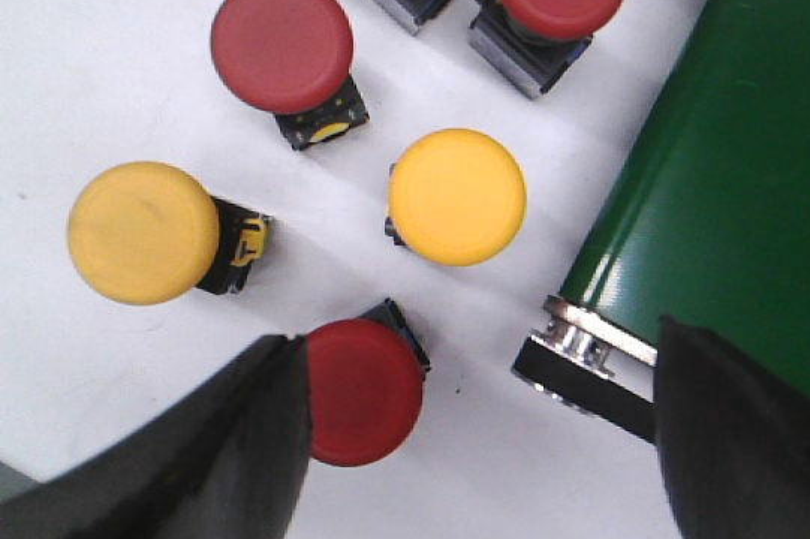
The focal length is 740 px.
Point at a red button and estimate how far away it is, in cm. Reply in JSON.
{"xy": [280, 41], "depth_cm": 20.4}
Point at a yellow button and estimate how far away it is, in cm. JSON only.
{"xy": [144, 223], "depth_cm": 19.8}
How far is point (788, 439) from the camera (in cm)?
8.2
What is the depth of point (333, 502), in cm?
27.2
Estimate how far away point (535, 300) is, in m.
0.282
